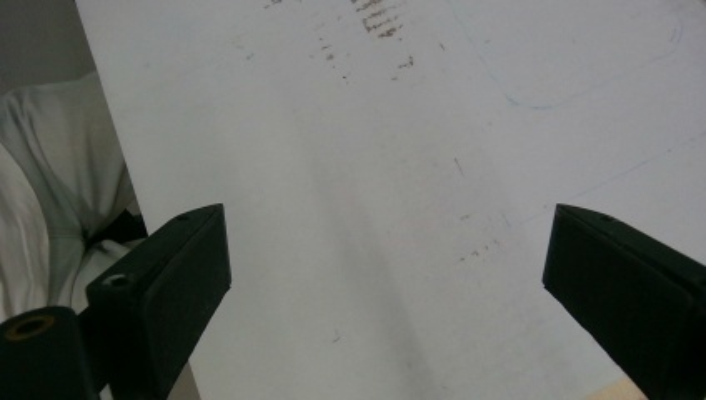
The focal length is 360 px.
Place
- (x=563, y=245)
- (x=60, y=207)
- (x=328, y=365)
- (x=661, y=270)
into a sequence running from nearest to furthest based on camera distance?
1. (x=661, y=270)
2. (x=563, y=245)
3. (x=328, y=365)
4. (x=60, y=207)

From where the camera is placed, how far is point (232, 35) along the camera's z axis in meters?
0.308

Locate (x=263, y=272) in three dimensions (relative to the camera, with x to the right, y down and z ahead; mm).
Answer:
(-64, 53, 262)

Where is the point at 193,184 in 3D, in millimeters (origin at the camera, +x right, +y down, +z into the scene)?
(-122, -12, 278)

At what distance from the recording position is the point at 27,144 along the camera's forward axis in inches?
16.19

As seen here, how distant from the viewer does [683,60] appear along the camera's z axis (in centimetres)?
30.2

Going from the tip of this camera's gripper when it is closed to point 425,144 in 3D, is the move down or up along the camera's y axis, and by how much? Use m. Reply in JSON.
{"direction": "up", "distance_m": 0.050}

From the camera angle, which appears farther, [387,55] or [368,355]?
[387,55]

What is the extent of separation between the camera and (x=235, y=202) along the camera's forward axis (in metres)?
0.275

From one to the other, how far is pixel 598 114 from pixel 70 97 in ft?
1.854

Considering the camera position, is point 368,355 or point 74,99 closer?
point 368,355

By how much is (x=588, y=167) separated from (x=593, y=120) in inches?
1.61

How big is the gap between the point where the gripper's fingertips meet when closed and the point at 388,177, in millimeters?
169

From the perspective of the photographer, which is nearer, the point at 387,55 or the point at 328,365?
the point at 328,365

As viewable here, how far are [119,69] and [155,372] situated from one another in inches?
12.63

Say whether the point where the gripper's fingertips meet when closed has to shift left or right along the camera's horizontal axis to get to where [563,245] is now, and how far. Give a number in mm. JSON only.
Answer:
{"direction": "right", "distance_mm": 44}

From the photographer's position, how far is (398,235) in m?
0.268

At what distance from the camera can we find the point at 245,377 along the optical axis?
9.66 inches

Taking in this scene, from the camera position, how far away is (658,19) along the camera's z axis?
312 mm

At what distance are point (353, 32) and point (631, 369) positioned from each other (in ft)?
0.987

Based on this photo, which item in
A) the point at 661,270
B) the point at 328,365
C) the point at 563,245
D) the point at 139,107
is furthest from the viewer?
the point at 139,107

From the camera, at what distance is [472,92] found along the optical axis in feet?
0.970

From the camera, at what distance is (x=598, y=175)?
0.914 ft

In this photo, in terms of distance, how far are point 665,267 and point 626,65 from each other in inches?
12.53

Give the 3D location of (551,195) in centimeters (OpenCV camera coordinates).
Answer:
(15.2, -0.3, 27.5)

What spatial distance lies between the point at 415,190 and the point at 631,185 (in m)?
0.167

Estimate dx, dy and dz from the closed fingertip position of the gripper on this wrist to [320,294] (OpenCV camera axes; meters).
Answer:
(-0.032, 0.061, 0.146)
